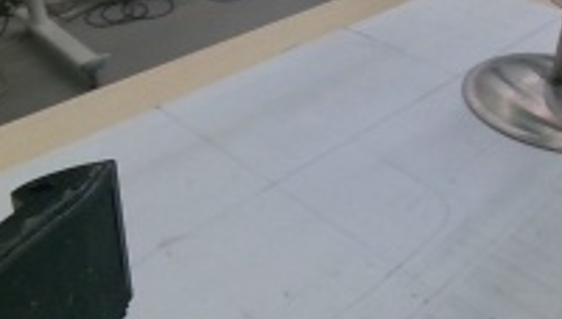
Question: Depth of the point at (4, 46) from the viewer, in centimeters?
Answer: It's 196.9 cm away.

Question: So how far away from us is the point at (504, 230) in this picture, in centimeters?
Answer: That's 33.8 cm.

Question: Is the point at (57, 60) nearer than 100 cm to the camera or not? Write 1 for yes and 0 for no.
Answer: 0

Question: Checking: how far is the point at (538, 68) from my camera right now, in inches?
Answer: I'd estimate 18.6 in.

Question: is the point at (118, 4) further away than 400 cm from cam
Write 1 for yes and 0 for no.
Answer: 0

